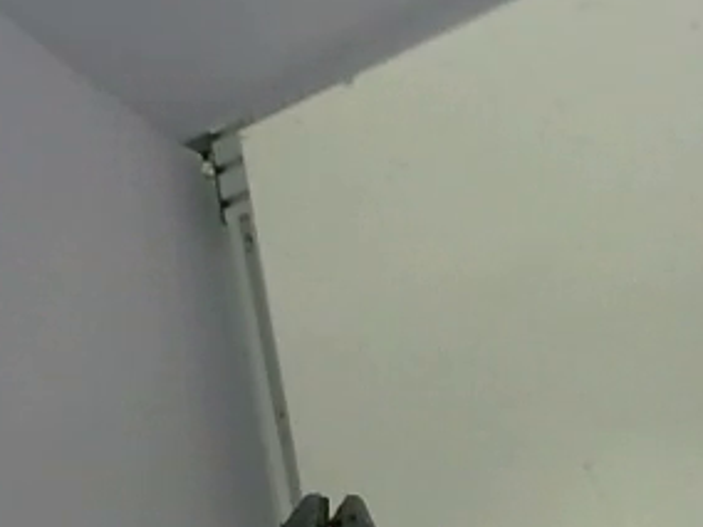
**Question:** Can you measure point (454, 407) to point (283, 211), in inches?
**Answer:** 7.7 inches

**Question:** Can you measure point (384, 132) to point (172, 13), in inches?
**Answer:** 6.1 inches

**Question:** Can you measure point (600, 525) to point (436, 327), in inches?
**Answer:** 6.2 inches

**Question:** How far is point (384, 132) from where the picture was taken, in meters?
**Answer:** 0.663 meters

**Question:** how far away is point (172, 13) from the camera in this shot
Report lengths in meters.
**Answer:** 0.639 meters

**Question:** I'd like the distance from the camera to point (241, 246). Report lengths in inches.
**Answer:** 28.0 inches

